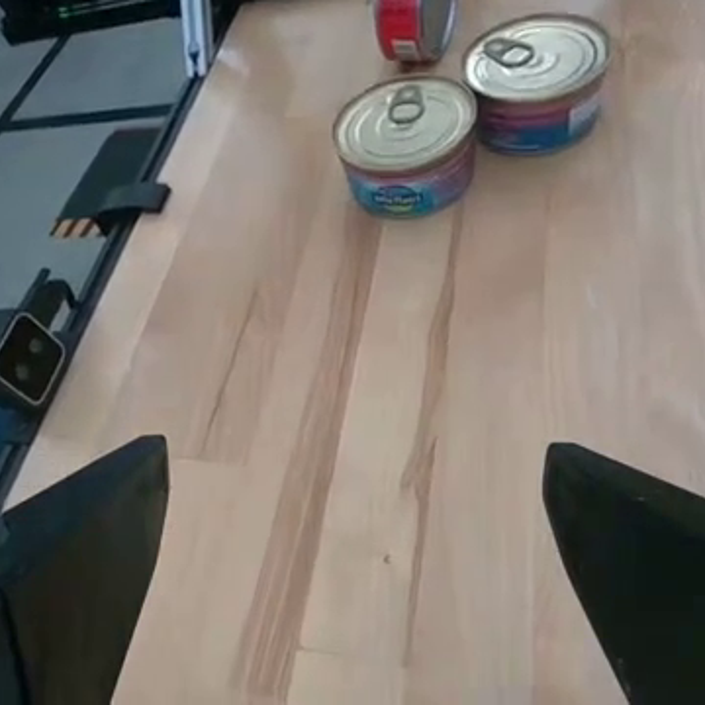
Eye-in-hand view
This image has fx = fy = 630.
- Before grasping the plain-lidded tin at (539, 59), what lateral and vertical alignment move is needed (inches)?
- Right by 5.0 in, then up by 3.5 in
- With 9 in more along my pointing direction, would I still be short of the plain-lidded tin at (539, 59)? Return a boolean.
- True
